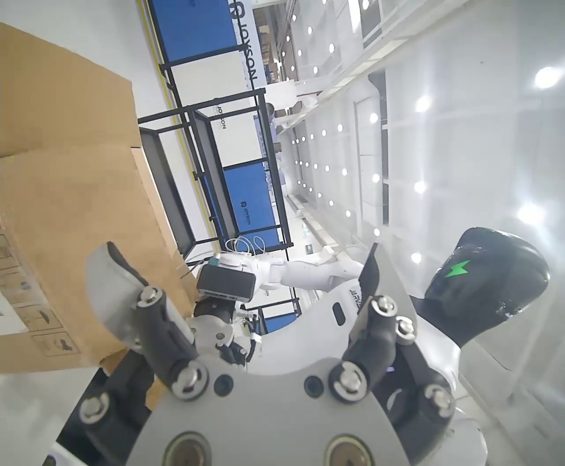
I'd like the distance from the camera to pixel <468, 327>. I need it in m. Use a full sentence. Pixel <468, 327> is at a depth of 0.426 metres.
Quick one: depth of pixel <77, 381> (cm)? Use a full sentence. The range from the camera to pixel <77, 381> is 34.4 centimetres.
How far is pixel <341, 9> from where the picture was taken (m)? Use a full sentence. Pixel <341, 9> lies at roughly 3.508 metres from the camera.
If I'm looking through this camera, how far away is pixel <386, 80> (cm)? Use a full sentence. The depth of pixel <386, 80> is 375.6 centimetres.
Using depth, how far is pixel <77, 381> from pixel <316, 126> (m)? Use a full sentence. The distance of pixel <77, 381> from pixel <316, 126> is about 6.609 metres.
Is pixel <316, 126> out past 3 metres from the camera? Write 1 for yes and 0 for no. 1
